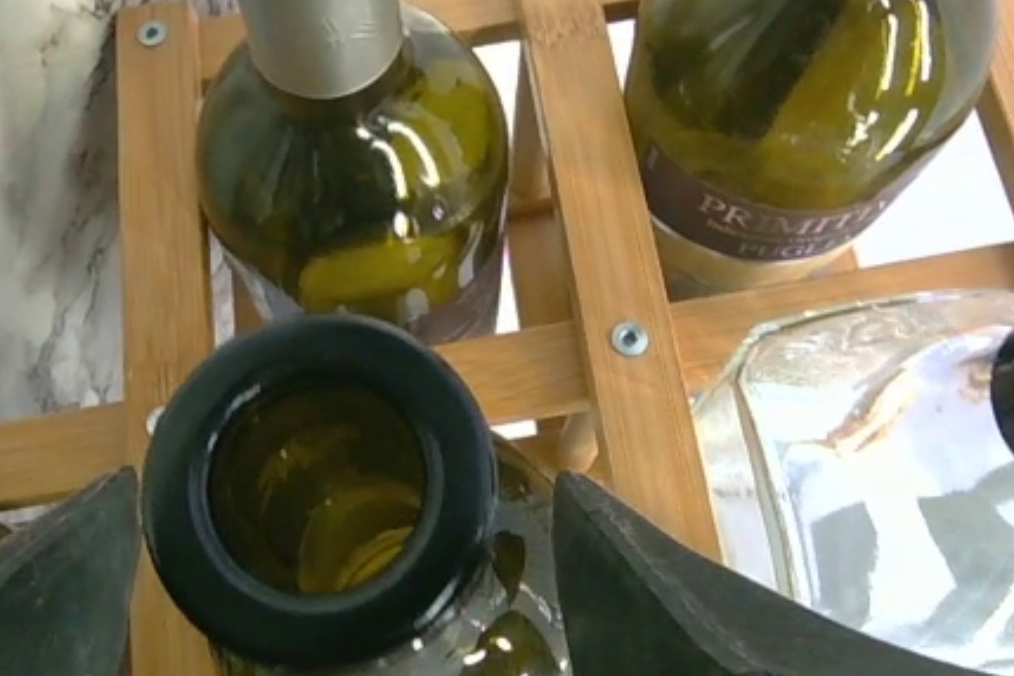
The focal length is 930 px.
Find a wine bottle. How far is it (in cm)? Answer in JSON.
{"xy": [355, 138], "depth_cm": 18.7}
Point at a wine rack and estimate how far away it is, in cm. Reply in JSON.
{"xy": [601, 365], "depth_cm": 20.5}
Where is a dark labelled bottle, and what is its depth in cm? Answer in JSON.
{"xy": [381, 634], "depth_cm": 11.0}
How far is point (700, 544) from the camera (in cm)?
19.0
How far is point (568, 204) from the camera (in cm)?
21.6
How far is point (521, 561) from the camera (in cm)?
15.9
